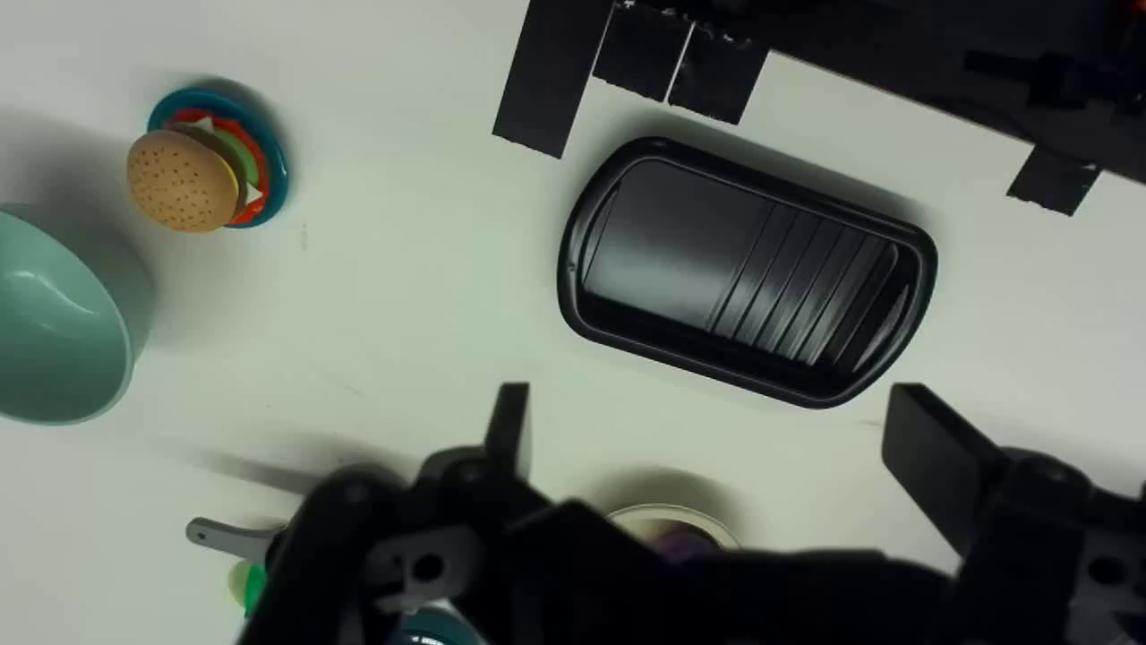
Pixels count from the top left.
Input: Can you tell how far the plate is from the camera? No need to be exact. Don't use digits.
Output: fifty-seven centimetres
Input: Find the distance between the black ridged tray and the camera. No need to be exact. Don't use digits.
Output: forty-eight centimetres
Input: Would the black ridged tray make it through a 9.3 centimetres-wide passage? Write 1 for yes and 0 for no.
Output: 0
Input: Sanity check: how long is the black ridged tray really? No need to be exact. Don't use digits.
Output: twenty-six centimetres
